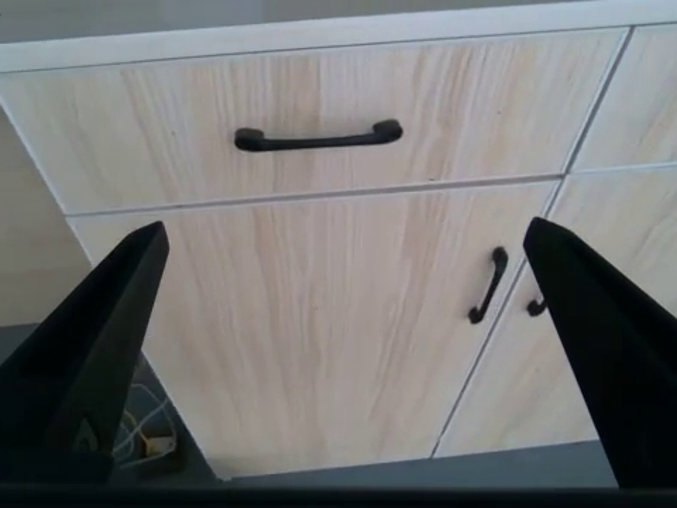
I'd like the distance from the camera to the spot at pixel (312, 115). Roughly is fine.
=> 38 cm from the camera.
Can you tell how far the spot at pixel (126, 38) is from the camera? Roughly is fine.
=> Estimated at 30 cm.
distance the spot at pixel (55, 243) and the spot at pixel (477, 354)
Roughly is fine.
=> It comes to 94 cm.
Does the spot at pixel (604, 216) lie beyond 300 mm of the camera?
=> yes
